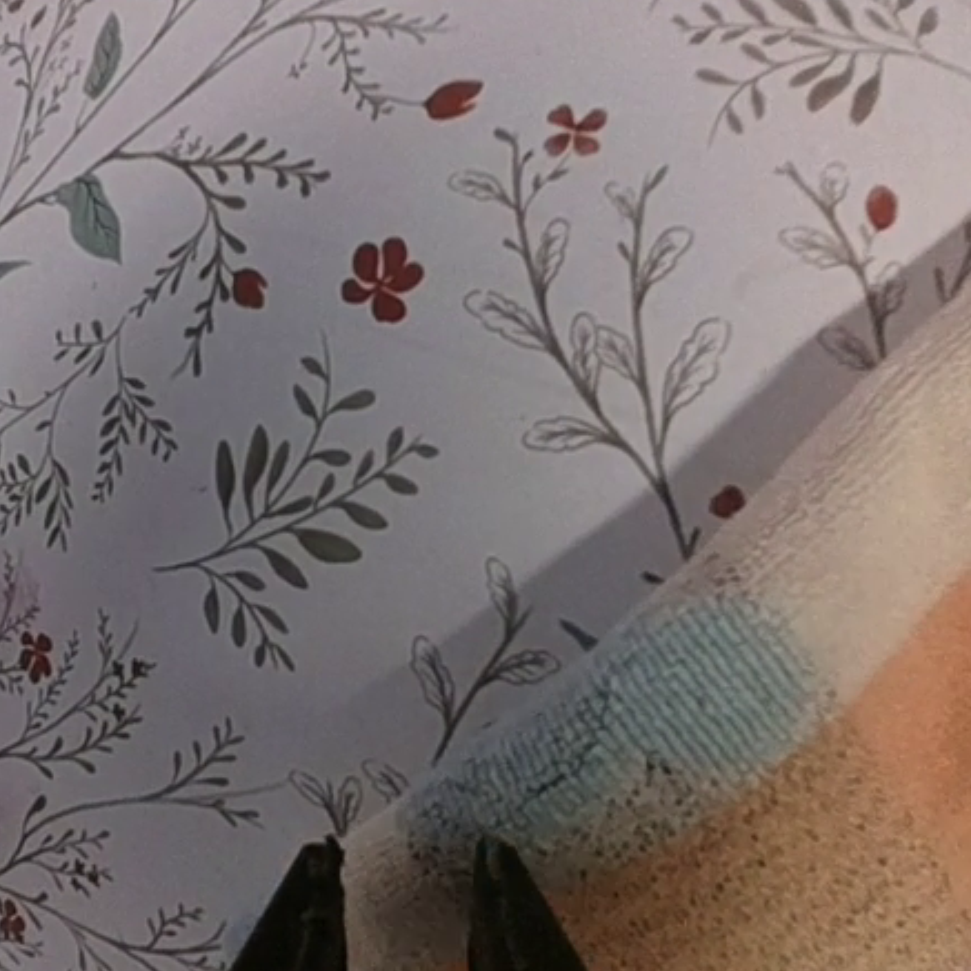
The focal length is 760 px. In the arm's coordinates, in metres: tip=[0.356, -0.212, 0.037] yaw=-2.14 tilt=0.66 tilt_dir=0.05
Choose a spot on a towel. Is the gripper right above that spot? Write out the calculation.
Towel: pixel (818, 798)
Spot straight below the gripper: (425, 857)
Gap right in the image ≈ 0.054 m
Gap up in the image ≈ 0.008 m
Image right, in the arm's axes = (cos(yaw), sin(yaw)) = (cos(-2.14), sin(-2.14)) = (-0.539, -0.842)
Image up, in the arm's axes = (-sin(yaw), cos(yaw)) = (0.842, -0.539)
Move = gap right × image right + gap up × image up = 0.054 × (-0.539, -0.842) + 0.008 × (0.842, -0.539) = (-0.022, -0.050) m
Target = tip + move = (0.356, -0.212) + (-0.022, -0.050) = (0.334, -0.262) m
Length of the move = √((-0.022)² + (-0.050)²) = 0.055 m
Lined up (within 0.02 m)? 0.055 ≥ 0.02, so no
